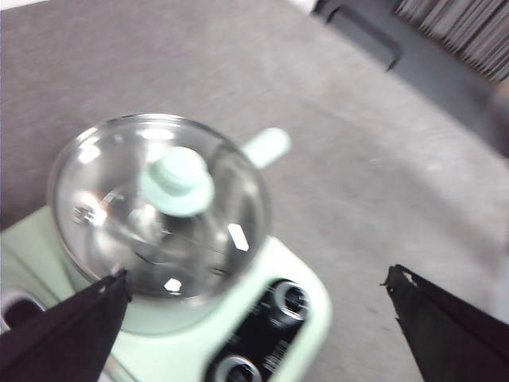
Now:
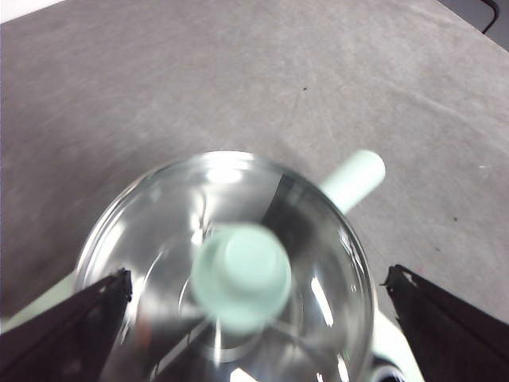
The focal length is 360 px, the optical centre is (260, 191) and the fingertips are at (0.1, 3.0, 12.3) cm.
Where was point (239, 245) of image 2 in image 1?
[175, 157]
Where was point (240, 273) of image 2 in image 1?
[175, 174]
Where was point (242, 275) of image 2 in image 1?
[177, 176]
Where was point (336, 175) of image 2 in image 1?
[252, 142]
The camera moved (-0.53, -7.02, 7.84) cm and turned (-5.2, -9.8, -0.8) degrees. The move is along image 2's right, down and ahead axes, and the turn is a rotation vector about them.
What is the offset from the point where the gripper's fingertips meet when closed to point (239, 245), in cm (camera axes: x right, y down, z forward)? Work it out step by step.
Match in image 1: (175, 157)
Lens distortion: small
Corrected for the turn = (175, 157) rotated by (5.2, 9.8, 0.8) degrees = (238, 124)
Disparity in y = 124 - 245 = -121 px
Pixels from centre = 124 - 191 = -67 px
Depth = (focal length * move down - pixels from centre * move ahead) / disparity = (360 * (-7.02) - (-67) * 7.84) / (-121) = (-2527.2 - (-525.28)) / (-121) = -2001.92 / (-121) = 16.5 cm
Right of the camera = (x - centre x) * depth / focal length = (239 - 260) * 16.5 / 360 = -1.0 cm
Down from the camera = (y - centre y) * depth / focal length = (245 - 191) * 16.5 / 360 = 2.5 cm
Offset = (right, down, depth) - fingertips = (-1.0, 2.5, 16.5) - (0.1, 3.0, 12.3) = (-1.1, -0.5, 4.2) cm
Between the fingers? no
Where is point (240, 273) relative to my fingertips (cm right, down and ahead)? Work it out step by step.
Match in image 1: (175, 174)
Lens distortion: small
Corrected for the turn = (175, 174) rotated by (5.2, 9.8, 0.8) degrees = (238, 141)
Disparity in y = 141 - 273 = -132 px
Pixels from centre = 141 - 191 = -50 px
Depth = (focal length * move down - pixels from centre * move ahead) / disparity = (360 * (-7.02) - (-50) * 7.84) / (-132) = (-2527.2 - (-392)) / (-132) = -2135.2 / (-132) = 16.2 cm
Right of the camera = (x - centre x) * depth / focal length = (240 - 260) * 16.2 / 360 = -0.9 cm
Down from the camera = (y - centre y) * depth / focal length = (273 - 191) * 16.2 / 360 = 3.7 cm
Offset = (right, down, depth) - fingertips = (-0.9, 3.7, 16.2) - (0.1, 3.0, 12.3) = (-1.0, 0.7, 3.9) cm
Between the fingers? no
